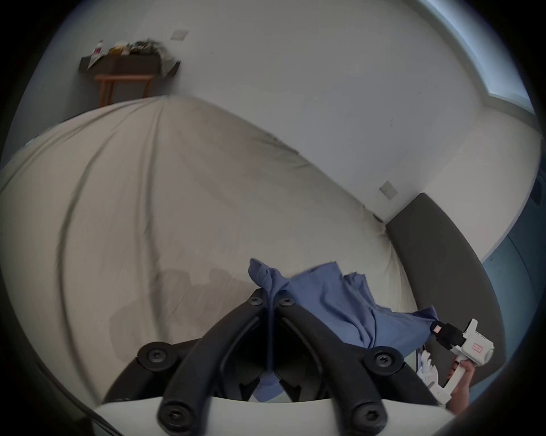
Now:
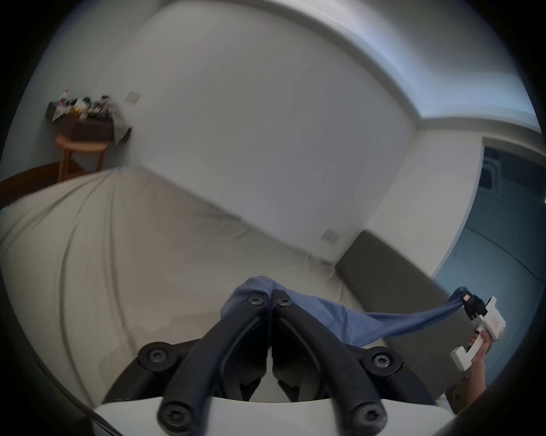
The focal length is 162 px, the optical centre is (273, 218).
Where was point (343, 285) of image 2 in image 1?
[392, 245]
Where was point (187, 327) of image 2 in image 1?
[235, 241]
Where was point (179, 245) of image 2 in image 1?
[234, 159]
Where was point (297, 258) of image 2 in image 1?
[352, 204]
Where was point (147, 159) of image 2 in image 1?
[198, 90]
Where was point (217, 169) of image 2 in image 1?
[277, 99]
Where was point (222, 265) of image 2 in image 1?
[281, 186]
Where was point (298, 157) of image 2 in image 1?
[365, 98]
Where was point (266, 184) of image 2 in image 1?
[329, 120]
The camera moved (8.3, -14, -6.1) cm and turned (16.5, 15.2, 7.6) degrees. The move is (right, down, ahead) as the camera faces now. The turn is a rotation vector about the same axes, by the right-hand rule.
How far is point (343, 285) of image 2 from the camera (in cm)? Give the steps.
In image 1: (392, 245)
Lens distortion: too large to triangulate
Depth by eye ≈ 119.2 cm
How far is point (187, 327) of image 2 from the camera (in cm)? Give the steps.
In image 1: (235, 241)
Lens distortion: too large to triangulate
Depth by eye ≈ 32.7 cm
